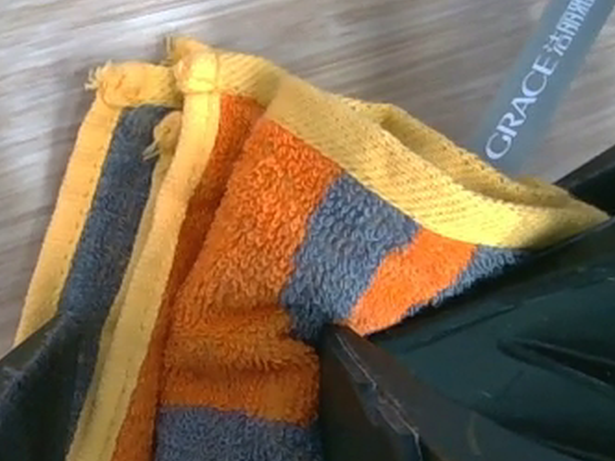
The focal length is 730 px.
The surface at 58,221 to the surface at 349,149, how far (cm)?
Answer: 5.9 cm
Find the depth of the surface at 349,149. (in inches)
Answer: 5.0 in
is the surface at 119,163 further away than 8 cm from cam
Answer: Yep
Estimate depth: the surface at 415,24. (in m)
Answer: 0.180 m
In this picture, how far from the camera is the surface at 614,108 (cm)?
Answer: 21.7 cm
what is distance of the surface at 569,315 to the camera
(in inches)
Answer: 5.2 in
